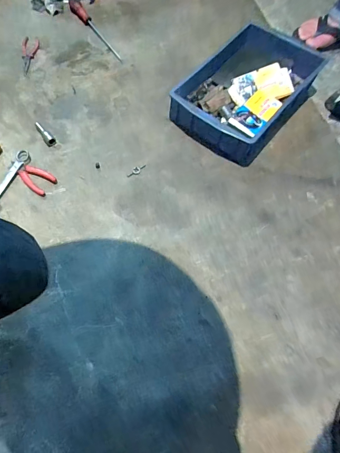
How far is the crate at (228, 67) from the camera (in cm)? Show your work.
Edges: (289, 37), (197, 141)
Real span ≈ 35.5 cm
Apparent span = √((289 - 197)² + (141 - 37)²) = 139 px
Focal length ≈ 320 px
Depth = focal length × real span / apparent span = 320 × 35.5 / 139 = 81.7 cm
